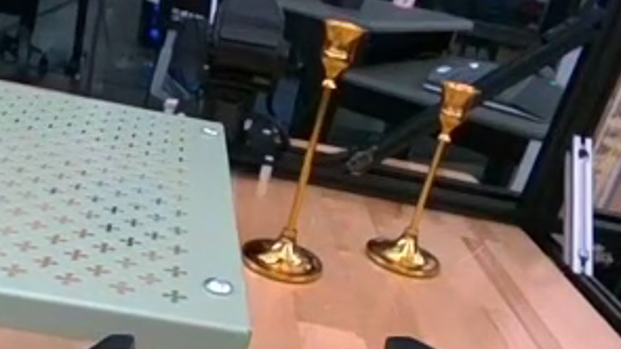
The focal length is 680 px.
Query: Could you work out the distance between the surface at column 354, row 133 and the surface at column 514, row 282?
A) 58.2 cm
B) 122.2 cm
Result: A)
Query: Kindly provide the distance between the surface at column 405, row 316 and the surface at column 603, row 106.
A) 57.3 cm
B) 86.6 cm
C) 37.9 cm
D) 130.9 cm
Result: C)
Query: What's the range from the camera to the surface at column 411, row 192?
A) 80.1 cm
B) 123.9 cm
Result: A)
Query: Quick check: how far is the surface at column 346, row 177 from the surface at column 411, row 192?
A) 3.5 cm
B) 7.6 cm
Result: B)
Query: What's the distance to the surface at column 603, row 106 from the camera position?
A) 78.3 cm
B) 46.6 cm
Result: A)
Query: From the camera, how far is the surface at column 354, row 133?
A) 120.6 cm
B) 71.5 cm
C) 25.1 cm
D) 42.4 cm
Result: A)
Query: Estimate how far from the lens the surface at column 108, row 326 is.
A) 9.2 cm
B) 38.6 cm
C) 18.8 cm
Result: C)
